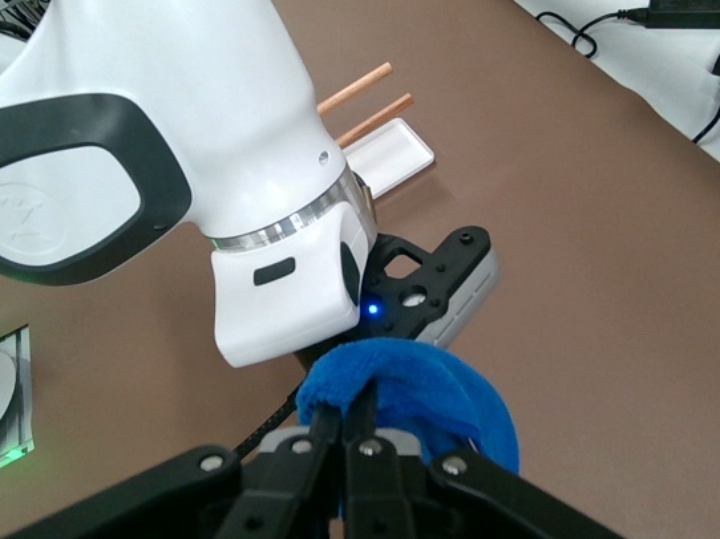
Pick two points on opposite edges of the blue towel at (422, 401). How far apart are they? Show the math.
Actual size: about 6.4 cm
Edge pixels: (312, 367), (515, 430)
Size in pixels = sqrt((515 - 312)^2 + (430 - 367)^2) = 213 px
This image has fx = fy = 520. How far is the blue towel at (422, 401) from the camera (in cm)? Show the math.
Distance from the camera = focal length * actual size / size in pixels = 520 * 6.4 / 213 = 15.6 cm
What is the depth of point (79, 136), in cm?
19.3
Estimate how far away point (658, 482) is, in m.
0.47
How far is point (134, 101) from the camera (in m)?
0.20
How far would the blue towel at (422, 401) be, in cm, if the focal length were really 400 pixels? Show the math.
Distance from the camera = focal length * actual size / size in pixels = 400 * 6.4 / 213 = 12.0 cm
